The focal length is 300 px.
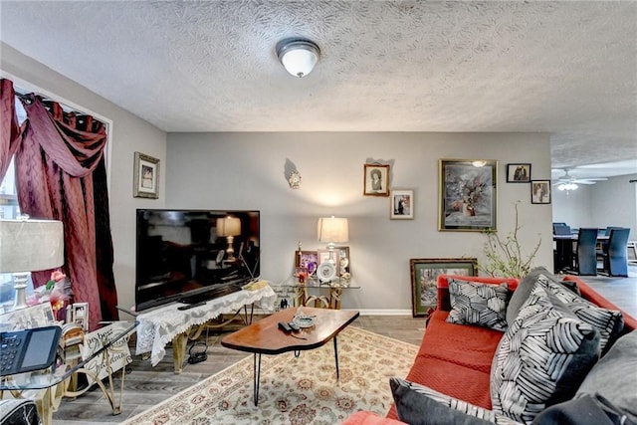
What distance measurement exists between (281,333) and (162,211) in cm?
152

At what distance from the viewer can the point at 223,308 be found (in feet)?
9.42

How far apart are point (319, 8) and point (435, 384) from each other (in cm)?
206

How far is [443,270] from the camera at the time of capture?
386cm

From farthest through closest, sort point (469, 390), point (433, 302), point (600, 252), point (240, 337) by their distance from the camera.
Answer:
point (600, 252) > point (433, 302) > point (240, 337) > point (469, 390)

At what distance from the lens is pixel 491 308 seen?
223cm

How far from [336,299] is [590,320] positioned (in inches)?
105

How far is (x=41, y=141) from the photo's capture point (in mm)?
2189

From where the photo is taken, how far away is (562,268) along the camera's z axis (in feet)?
22.0

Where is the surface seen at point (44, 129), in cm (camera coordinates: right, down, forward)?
(-203, -61, 219)

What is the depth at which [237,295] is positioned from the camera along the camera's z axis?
311cm

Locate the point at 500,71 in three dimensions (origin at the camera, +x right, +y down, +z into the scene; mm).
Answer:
(1395, -1085, 2273)

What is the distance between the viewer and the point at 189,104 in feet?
9.75

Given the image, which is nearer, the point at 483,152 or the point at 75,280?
the point at 75,280

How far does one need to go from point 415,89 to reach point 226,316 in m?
3.40

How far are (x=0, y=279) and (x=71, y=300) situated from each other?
469 millimetres

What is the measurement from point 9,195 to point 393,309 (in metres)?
3.90

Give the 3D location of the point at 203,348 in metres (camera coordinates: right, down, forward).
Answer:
(-1.14, 1.35, 2.93)

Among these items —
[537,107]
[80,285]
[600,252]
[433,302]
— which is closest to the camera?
[80,285]

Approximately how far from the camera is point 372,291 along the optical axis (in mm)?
3922

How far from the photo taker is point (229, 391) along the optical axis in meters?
2.18

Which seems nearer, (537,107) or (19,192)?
(19,192)

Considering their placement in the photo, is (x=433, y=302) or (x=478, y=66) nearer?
(x=478, y=66)
